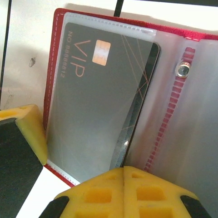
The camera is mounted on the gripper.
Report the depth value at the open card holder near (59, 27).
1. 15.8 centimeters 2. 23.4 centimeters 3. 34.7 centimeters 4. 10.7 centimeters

4.

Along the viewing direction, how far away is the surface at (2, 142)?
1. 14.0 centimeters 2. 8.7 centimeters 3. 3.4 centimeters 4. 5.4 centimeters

2.

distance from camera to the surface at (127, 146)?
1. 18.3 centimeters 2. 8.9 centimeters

2.

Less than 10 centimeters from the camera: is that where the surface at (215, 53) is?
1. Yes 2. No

1.

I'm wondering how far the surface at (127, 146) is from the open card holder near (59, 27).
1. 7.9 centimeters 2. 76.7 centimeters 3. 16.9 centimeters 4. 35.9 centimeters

1.

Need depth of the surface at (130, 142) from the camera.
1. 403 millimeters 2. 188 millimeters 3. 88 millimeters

3.

